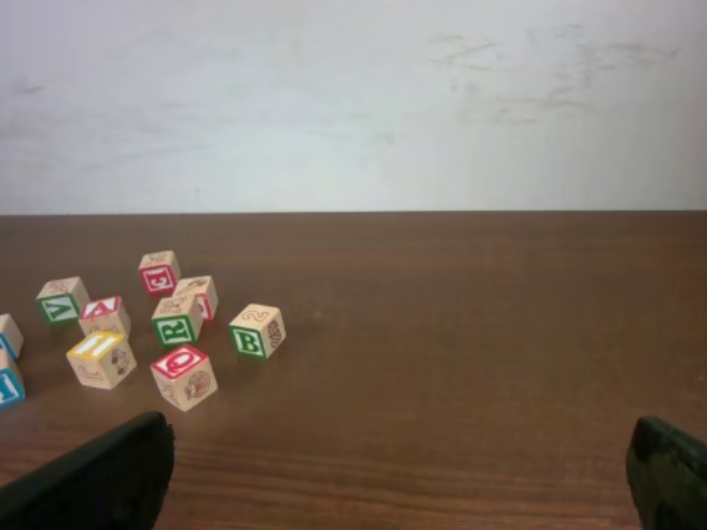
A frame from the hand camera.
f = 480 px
To place a cup beside the yellow-faced block at [100, 358] on the side away from the green-marked block at [254, 337], should it go right or left of the yellow-faced block at [100, 358] in the image?
A) right
B) left
Answer: B
Is the x-value of the yellow-faced block at [100, 358] larger than that of the green-marked block at [254, 337] in the image?
A) yes
B) no
Answer: B
